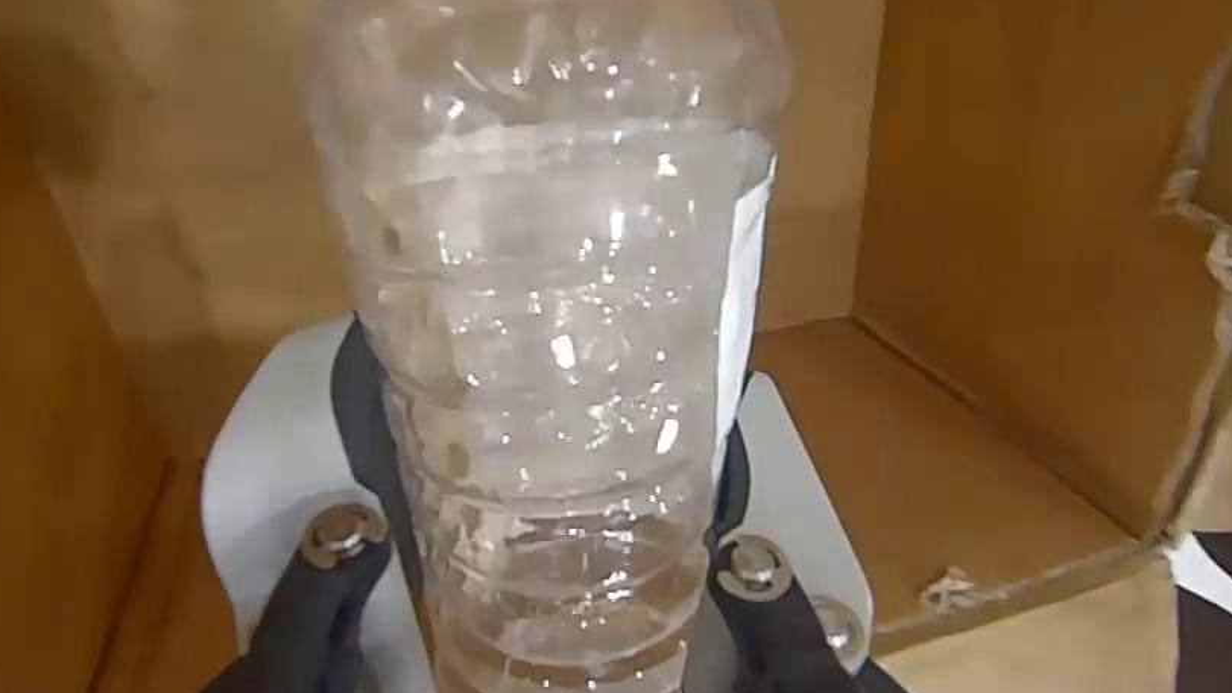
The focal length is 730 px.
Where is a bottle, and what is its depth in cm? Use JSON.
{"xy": [547, 79], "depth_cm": 7.4}
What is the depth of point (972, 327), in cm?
24.9
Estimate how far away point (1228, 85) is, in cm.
15.4
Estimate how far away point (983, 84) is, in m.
0.223
